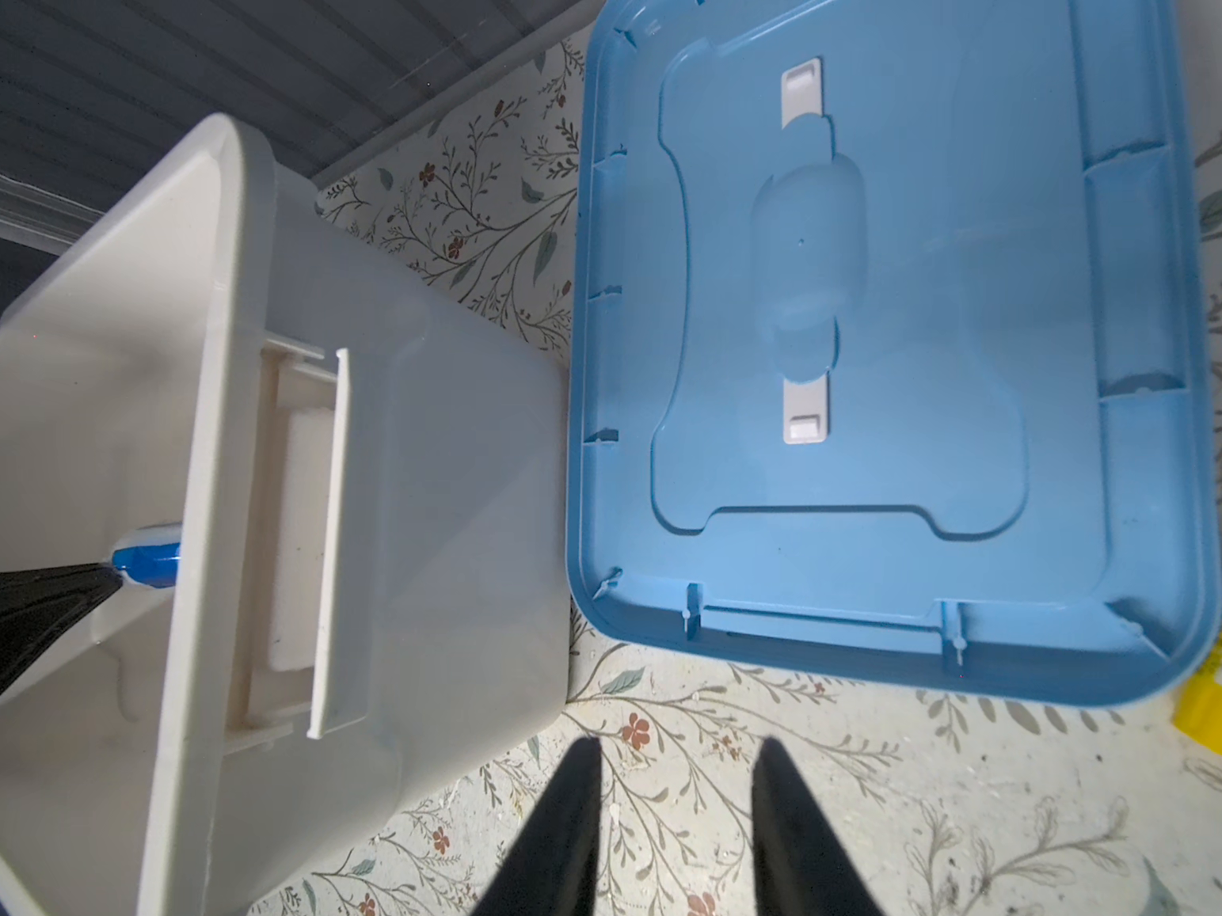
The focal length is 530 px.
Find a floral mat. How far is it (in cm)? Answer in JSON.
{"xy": [849, 782], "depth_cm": 20.9}
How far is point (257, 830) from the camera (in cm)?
14.3
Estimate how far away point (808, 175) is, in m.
0.238
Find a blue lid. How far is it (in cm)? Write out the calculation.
Pixel: (891, 329)
Opposite edges: (572, 353), (1206, 353)
Span in the image = 1206 - 572 = 634 px
Actual span ≈ 25.3 cm
Depth = focal length * actual span / span in the image = 530 * 25.3 / 634 = 21.1 cm
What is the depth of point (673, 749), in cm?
24.9
